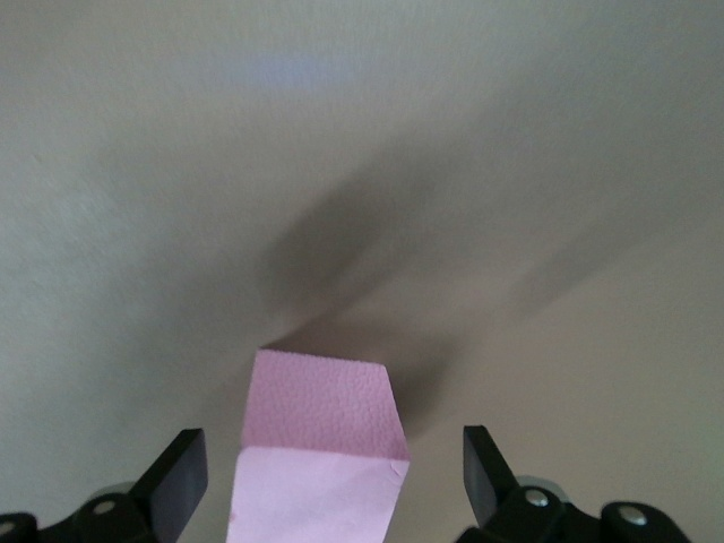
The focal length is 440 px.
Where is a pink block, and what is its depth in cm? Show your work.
Pixel: (322, 463)
Edge pixels: (242, 445), (407, 466)
Size in the image = sqrt((407 - 242)^2 + (466 - 445)^2) = 166 px
True size: about 5.4 cm
Depth = focal length * true size / size in the image = 440 * 5.4 / 166 = 14.3 cm
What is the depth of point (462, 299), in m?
0.195
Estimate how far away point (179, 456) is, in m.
0.128
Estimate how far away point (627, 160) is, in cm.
17.8
